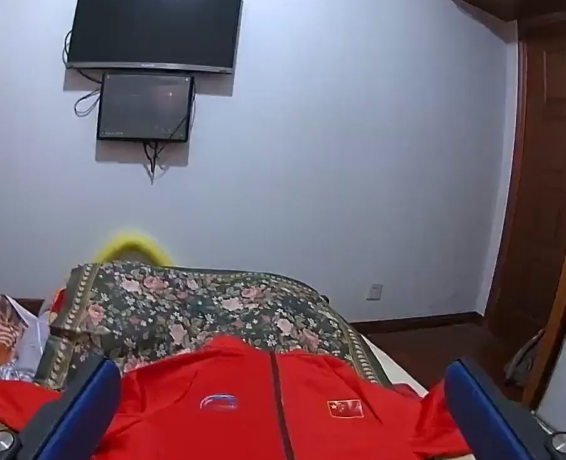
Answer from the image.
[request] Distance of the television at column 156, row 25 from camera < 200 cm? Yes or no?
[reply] Yes
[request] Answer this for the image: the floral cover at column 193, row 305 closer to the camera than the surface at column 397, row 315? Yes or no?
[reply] Yes
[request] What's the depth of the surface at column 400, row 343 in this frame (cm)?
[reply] About 201.5 cm.
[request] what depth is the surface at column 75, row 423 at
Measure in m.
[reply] The depth is 0.079 m.
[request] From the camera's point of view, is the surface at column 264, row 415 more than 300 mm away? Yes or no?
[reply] Yes
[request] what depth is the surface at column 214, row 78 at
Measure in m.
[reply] About 1.561 m.
